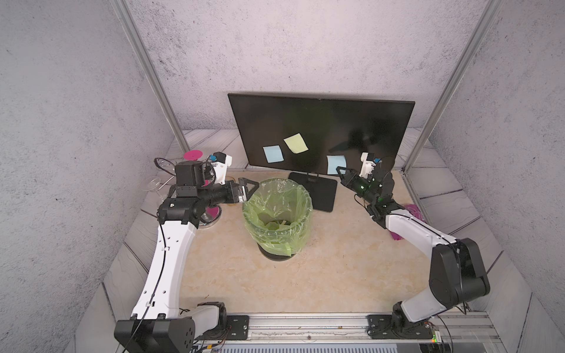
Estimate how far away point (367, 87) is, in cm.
92.8
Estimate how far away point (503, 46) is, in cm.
69.7
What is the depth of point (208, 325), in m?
0.588
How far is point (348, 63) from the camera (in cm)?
85.7
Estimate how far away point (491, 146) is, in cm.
74.4
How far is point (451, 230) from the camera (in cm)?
93.5
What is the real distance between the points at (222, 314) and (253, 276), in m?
0.211
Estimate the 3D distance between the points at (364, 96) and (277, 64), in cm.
38.7
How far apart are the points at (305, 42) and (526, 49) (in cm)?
65.1
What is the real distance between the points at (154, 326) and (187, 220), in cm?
20.7
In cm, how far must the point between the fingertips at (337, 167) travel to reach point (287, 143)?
22.0
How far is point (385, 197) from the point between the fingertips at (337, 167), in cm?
22.4
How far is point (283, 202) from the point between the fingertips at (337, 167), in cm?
25.0
